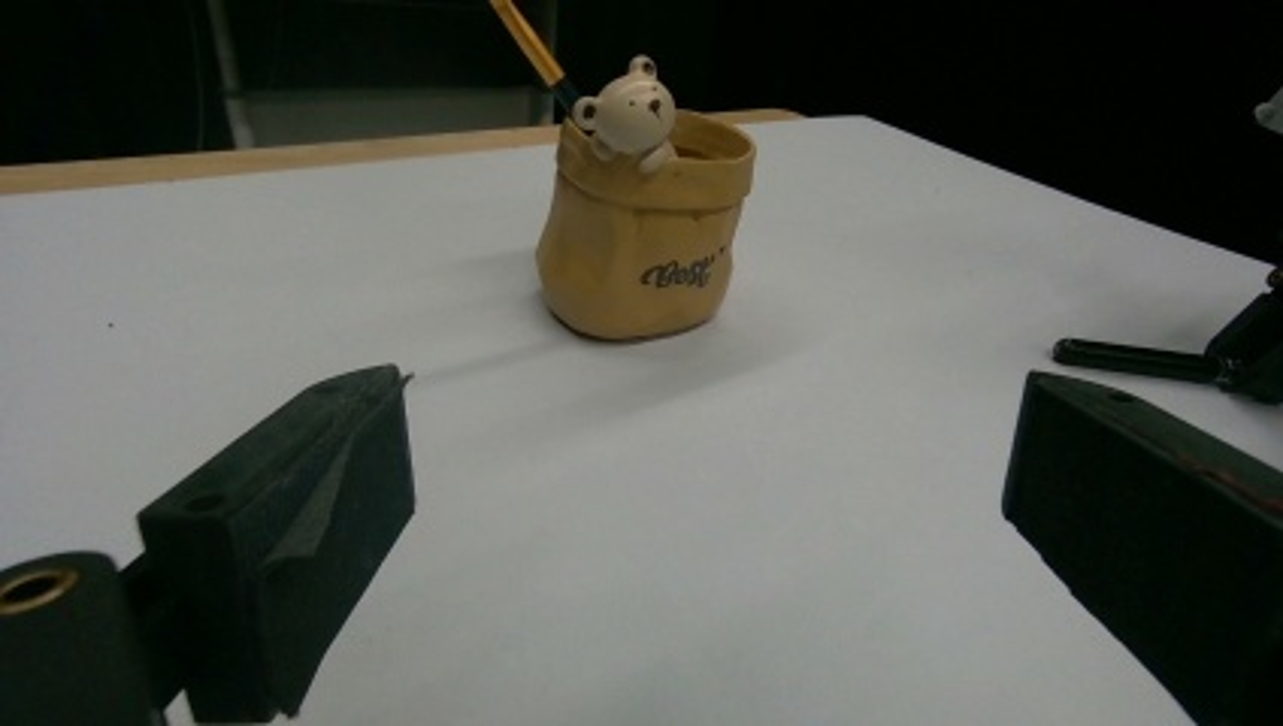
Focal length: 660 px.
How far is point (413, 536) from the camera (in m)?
0.179
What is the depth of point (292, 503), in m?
0.065
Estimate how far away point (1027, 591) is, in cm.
19.1
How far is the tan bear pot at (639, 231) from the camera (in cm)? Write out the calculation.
Actual size ≈ 7.2 cm
Opposite edges: (552, 206), (730, 242)
Size in pixels = √((730 - 552)² + (242 - 206)²) = 182 px
Depth = focal length × actual size / size in pixels = 660 × 7.2 / 182 = 26.1 cm
